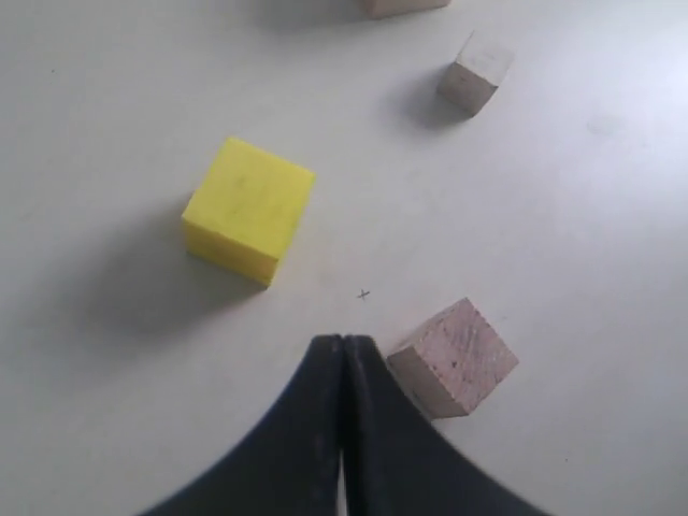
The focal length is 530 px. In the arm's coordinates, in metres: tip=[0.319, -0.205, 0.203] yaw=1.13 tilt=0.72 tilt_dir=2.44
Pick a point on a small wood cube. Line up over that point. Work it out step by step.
Small wood cube: at (455, 359)
Going straight down, the gripper lands at: (265, 401)
Gap right in the image: about 0.106 m
Gap up in the image: about 0.022 m
Image right, in the arm's axes = (cos(yaw), sin(yaw)) = (cos(1.13), sin(1.13)) = (0.427, 0.904)
Image up, in the arm's axes = (-sin(yaw), cos(yaw)) = (-0.904, 0.427)
Move = gap right * image right + gap up * image up = 0.106 * (0.427, 0.904) + 0.022 * (-0.904, 0.427) = (0.025, 0.105) m
Target = tip + move = (0.319, -0.205) + (0.025, 0.105) = (0.344, -0.100) m
Length of the move = sqrt(0.025^2 + 0.105^2) = 0.108 m
Lined up to begin with (within 0.02 m)? 0.108 >= 0.02, so no
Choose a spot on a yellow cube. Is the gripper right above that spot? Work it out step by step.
Yellow cube: at (240, 219)
Going straight down, the gripper lands at: (265, 401)
Gap right in the image: about -0.023 m
Gap up in the image: about 0.096 m
Image right, in the arm's axes = (cos(yaw), sin(yaw)) = (cos(1.13), sin(1.13)) = (0.427, 0.904)
Image up, in the arm's axes = (-sin(yaw), cos(yaw)) = (-0.904, 0.427)
Move = gap right * image right + gap up * image up = -0.023 * (0.427, 0.904) + 0.096 * (-0.904, 0.427) = (-0.097, 0.020) m
Target = tip + move = (0.319, -0.205) + (-0.097, 0.020) = (0.222, -0.185) m
Length of the move = sqrt((-0.097)^2 + 0.020^2) = 0.099 m
Lined up (within 0.02 m)? 0.099 >= 0.02, so no
